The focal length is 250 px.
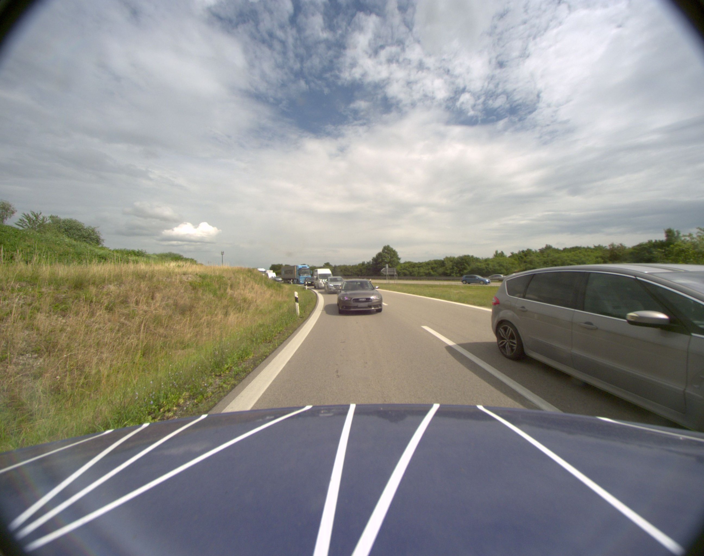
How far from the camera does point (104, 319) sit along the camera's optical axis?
658 cm

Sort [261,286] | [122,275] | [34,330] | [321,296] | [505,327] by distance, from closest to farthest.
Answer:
[505,327]
[34,330]
[122,275]
[321,296]
[261,286]

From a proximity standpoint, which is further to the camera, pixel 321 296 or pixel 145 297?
pixel 321 296

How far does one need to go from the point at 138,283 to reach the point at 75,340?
4439 mm

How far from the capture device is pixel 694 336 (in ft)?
8.00

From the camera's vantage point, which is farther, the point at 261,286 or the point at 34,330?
the point at 261,286

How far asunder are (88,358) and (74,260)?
13054mm

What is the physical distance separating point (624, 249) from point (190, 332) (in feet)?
232

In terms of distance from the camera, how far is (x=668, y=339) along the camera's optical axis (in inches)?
93.4

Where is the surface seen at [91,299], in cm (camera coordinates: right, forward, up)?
(-728, 687, -52)

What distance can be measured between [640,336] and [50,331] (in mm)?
9934

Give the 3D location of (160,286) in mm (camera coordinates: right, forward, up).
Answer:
(-7897, 10114, -211)

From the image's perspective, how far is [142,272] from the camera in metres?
11.2

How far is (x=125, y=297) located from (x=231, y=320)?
3593 mm

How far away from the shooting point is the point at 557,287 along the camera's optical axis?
3565mm

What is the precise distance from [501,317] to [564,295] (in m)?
1.17

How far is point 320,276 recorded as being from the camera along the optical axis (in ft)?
108

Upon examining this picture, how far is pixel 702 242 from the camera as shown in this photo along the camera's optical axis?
969 cm

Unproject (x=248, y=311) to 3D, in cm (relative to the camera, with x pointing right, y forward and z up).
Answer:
(-573, 1344, -169)

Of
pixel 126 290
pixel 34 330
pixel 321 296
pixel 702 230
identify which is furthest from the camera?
pixel 321 296

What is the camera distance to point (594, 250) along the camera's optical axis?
60.1 meters

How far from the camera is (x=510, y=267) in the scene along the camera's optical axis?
60340 mm

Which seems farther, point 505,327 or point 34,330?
point 34,330
